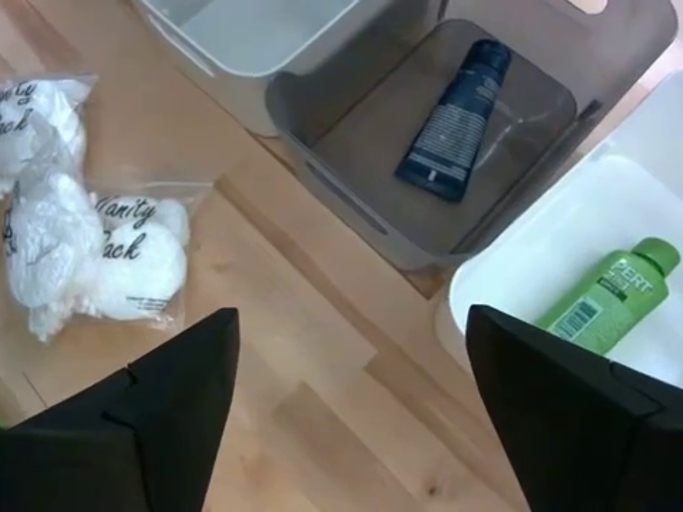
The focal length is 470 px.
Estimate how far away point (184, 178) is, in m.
0.316
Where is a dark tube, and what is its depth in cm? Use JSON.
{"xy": [451, 113], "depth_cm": 29.7}
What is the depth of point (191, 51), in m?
0.273
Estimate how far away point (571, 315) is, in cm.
25.2
